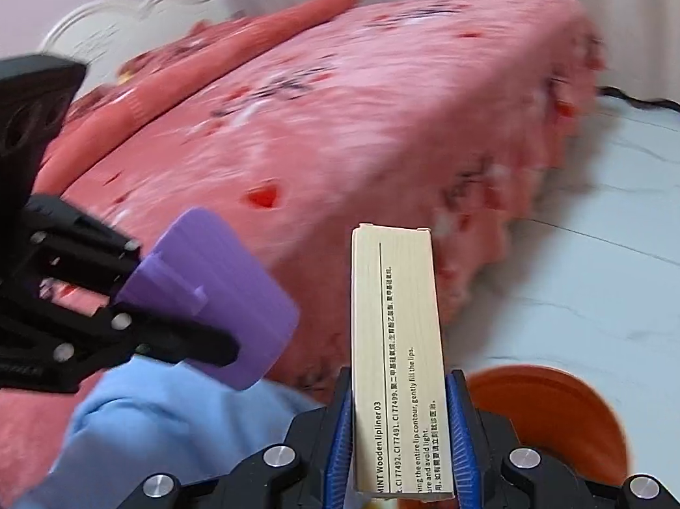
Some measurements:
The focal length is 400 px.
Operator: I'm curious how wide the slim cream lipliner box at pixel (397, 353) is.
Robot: approx. 0.028 m
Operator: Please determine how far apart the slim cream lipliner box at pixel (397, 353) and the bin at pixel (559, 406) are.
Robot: approx. 0.345 m
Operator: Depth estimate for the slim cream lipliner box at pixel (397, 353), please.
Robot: approx. 0.121 m
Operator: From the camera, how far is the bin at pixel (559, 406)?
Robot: approx. 0.394 m
